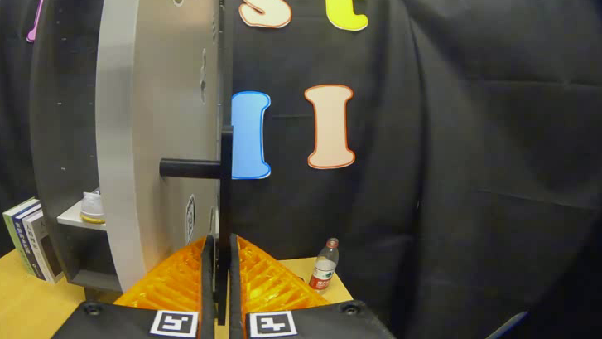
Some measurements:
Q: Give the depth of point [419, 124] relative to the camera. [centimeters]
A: 91.2 centimeters
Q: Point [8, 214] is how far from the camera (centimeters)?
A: 38.5 centimeters
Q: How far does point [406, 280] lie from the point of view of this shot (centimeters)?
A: 97.2 centimeters
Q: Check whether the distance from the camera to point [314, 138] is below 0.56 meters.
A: Nope
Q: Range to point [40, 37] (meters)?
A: 0.251 meters
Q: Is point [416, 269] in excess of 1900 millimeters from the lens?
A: Nope
